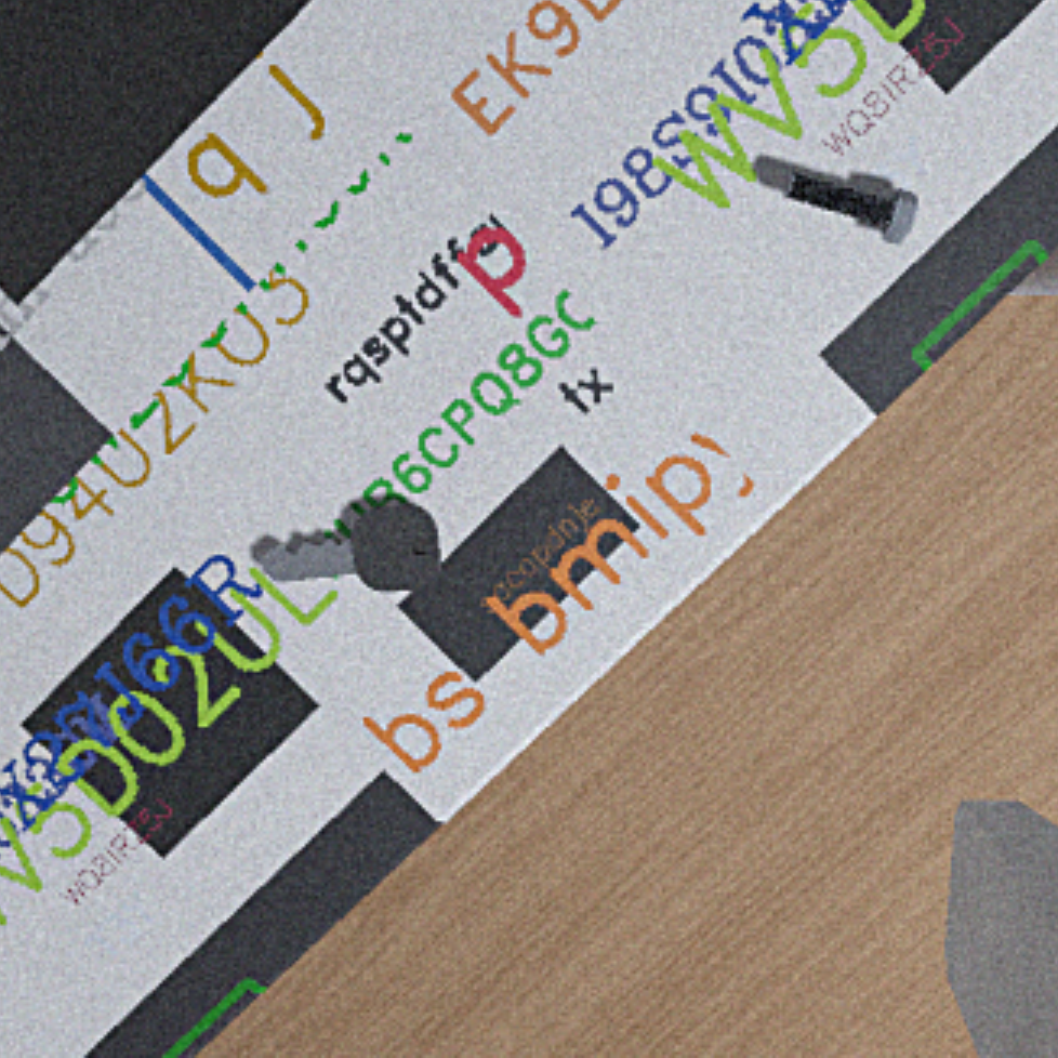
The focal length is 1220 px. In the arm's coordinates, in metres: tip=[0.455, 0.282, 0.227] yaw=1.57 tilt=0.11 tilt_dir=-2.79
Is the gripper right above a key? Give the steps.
Key: pixel (368, 553)
Spot straight below the gripper: (561, 513)
Error right in the picture: about -0.041 m
Error up in the picture: about -0.008 m
Picture right, in the arm's axes = (cos(yaw), sin(yaw)) = (cos(1.57), sin(1.57)) = (0.001, 1.000)
Picture up, in the arm's axes = (-sin(yaw), cos(yaw)) = (-1.000, 0.001)
Move = error right * picture right + error up * picture up = -0.041 * (0.001, 1.000) + (-0.008) * (-1.000, 0.001) = (0.008, -0.041) m
Goal = tip + move = (0.455, 0.282) + (0.008, -0.041) = (0.463, 0.241) m
Length of the move = sqrt(0.008^2 + (-0.041)^2) = 0.042 m
Lined up (within 0.02 m)? 0.042 >= 0.02, so no
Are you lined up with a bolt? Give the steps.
Bolt: pixel (858, 206)
Spot straight below the gripper: (561, 513)
Error right in the picture: about 0.061 m
Error up in the picture: about 0.064 m
Picture right, in the arm's axes = (cos(yaw), sin(yaw)) = (cos(1.57), sin(1.57)) = (0.001, 1.000)
Picture up, in the arm's axes = (-sin(yaw), cos(yaw)) = (-1.000, 0.001)
Move = error right * picture right + error up * picture up = 0.061 * (0.001, 1.000) + 0.064 * (-1.000, 0.001) = (-0.064, 0.061) m
Goal = tip + move = (0.455, 0.282) + (-0.064, 0.061) = (0.391, 0.343) m
Length of the move = sqrt((-0.064)^2 + 0.061^2) = 0.088 m
Lined up (within 0.02 m)? 0.088 >= 0.02, so no
